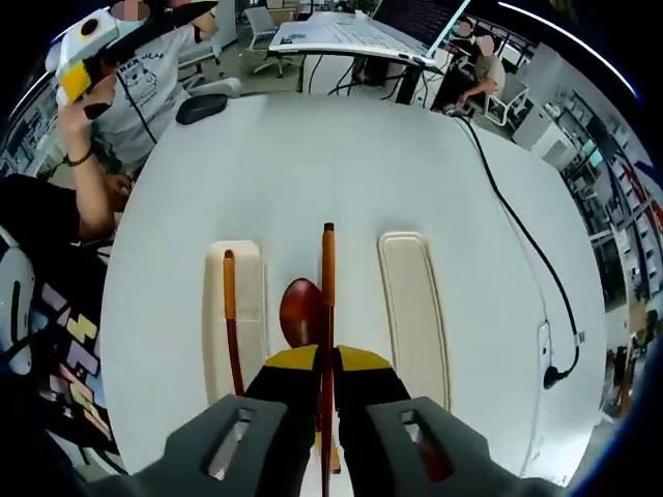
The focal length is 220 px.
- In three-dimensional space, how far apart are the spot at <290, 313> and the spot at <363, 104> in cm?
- My estimate is 36.3 cm.
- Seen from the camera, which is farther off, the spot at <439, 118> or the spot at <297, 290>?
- The spot at <439, 118> is deeper.
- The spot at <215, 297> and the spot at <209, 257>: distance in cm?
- roughly 3.6 cm
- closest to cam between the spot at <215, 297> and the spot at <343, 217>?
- That would be the spot at <215, 297>.
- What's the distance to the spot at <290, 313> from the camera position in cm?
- Roughly 16.4 cm.
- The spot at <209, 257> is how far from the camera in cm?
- 17.4 cm, roughly.
